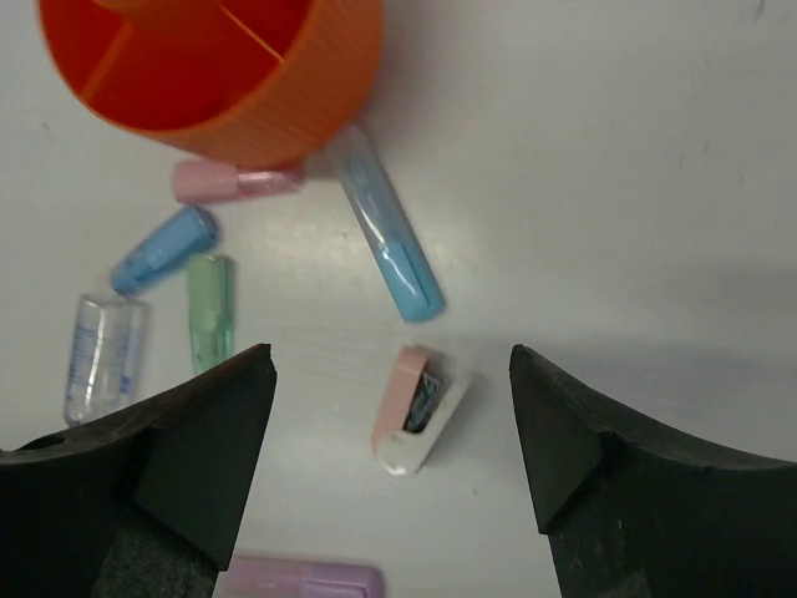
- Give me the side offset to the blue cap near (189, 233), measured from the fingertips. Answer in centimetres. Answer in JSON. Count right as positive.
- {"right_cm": -13.1}
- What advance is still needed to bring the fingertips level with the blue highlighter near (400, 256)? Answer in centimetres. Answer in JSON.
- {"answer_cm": 10.5}
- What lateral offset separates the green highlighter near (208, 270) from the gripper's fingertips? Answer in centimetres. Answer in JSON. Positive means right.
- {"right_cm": -11.9}
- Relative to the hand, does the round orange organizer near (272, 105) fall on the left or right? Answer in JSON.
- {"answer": "left"}
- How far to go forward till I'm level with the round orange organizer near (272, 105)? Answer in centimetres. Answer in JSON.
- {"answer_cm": 11.2}
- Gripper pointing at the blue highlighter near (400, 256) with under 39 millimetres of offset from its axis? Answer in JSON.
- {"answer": false}
